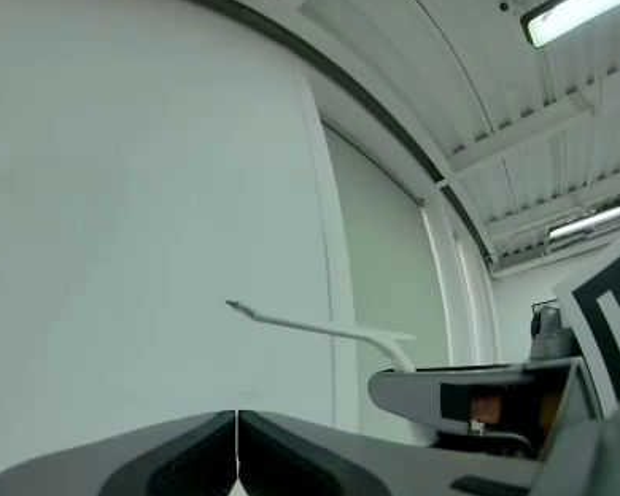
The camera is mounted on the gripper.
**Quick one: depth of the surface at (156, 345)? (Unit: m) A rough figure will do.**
The camera is 0.26 m from the surface at (156, 345).

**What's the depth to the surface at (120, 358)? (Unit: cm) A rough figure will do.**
I'd say 22 cm.

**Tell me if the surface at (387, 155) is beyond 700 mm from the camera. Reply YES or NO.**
YES

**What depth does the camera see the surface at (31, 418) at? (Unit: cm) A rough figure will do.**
11 cm, roughly.

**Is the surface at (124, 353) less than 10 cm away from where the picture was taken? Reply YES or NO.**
NO

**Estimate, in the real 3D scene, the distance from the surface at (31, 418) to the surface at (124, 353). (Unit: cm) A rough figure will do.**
15 cm or so.

